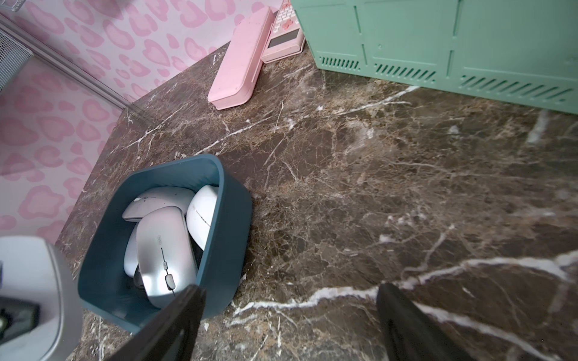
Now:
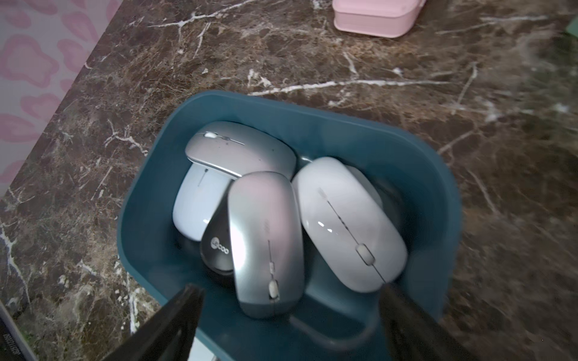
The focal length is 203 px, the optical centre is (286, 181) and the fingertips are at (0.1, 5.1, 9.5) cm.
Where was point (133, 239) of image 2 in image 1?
[89, 285]
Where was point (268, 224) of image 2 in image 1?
[160, 237]
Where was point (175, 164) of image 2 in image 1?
[123, 229]
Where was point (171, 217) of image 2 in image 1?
[122, 267]
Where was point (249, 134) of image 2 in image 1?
[162, 190]
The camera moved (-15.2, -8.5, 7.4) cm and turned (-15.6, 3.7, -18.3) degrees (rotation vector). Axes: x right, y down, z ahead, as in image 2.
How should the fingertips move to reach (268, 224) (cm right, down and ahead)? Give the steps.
Same point in image 1: (160, 237)
Lens distortion: small
Corrected for the turn = (160, 237) rotated by (15.6, -3.7, 18.3) degrees = (140, 137)
Shift in x = 140 - 268 = -128 px
Pixels from centre = 140 - 286 = -146 px
Depth = (focal length × move right - pixels from centre × move ahead) / shift = (203 × (-15.2) - (-146) × 7.4) / (-128) = (-3085.6 - (-1080.4)) / (-128) = -2005.2 / (-128) = 15.7 cm
Right of the camera ≈ -1.4 cm
Down from the camera ≈ 3.1 cm
Offset = (right, down, depth) - fingertips = (-1.4, 3.1, 15.7) - (0.1, 5.1, 9.5) = (-1.5, -2.0, 6.2) cm
Between the fingers? no
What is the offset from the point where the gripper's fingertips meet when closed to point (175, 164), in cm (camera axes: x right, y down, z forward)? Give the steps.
Same point in image 1: (123, 229)
Lens distortion: small
Corrected for the turn = (123, 229) rotated by (15.6, -3.7, 18.3) degrees = (100, 116)
Shift in x = 100 - 175 = -75 px
Pixels from centre = 100 - 286 = -186 px
Depth = (focal length × move right - pixels from centre × move ahead) / shift = (203 × (-15.2) - (-186) × 7.4) / (-75) = (-3085.6 - (-1376.4)) / (-75) = -1709.2 / (-75) = 22.8 cm
Right of the camera = (x - centre x) × depth / focal length = (175 - 286) × 22.8 / 203 = -12.5 cm
Down from the camera = (y - centre y) × depth / focal length = (164 - 181) × 22.8 / 203 = -1.9 cm
Offset = (right, down, depth) - fingertips = (-12.5, -1.9, 22.8) - (0.1, 5.1, 9.5) = (-12.6, -7.0, 13.3) cm
Between the fingers? no
